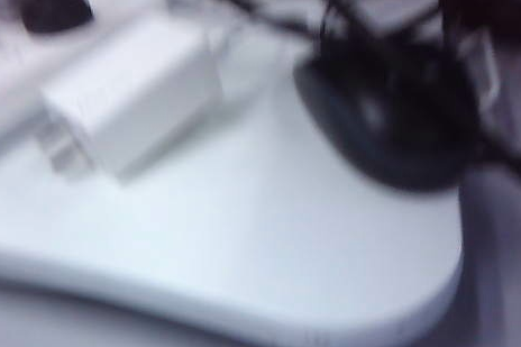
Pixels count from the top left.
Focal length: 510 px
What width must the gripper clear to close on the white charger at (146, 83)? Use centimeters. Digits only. 5.4
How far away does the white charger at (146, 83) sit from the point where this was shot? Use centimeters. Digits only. 21.7
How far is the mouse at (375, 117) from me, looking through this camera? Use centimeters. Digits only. 20.0
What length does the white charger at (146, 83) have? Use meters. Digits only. 0.088
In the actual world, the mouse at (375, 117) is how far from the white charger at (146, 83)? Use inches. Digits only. 3.8
